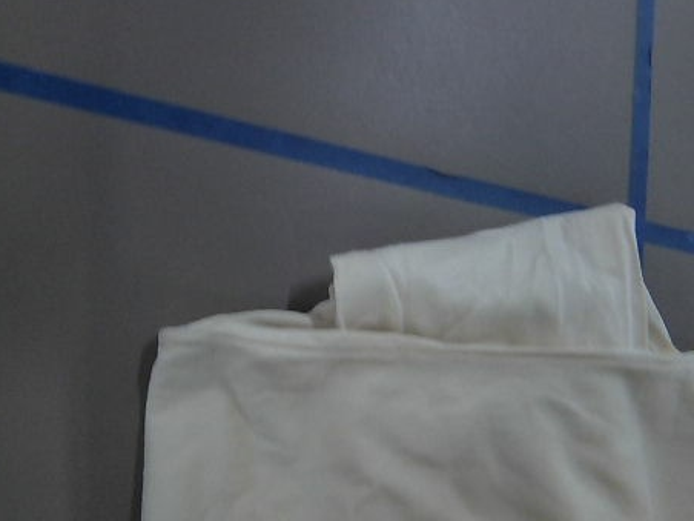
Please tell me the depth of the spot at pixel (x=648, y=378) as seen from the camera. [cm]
29.9 centimeters
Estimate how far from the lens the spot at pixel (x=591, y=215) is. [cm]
30.6 centimeters
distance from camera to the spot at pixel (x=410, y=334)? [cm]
26.8 centimeters
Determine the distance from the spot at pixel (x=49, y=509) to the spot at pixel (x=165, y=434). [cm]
4.5 centimeters
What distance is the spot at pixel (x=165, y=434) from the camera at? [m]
0.237 meters
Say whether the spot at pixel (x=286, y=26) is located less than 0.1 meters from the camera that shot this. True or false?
false
